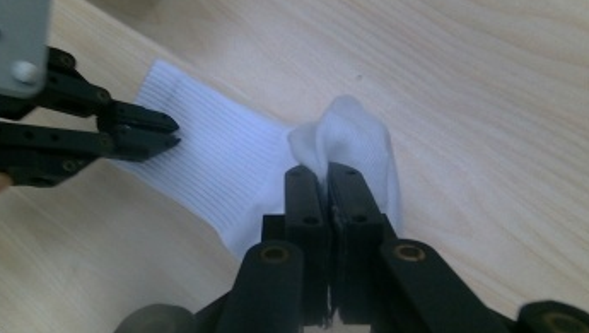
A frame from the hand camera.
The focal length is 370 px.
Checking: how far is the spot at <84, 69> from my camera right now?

about 25.5 centimeters

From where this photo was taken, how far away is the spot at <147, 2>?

about 25.3 centimeters

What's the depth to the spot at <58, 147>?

about 16.3 centimeters

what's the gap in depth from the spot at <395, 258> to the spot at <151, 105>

about 17.8 centimeters

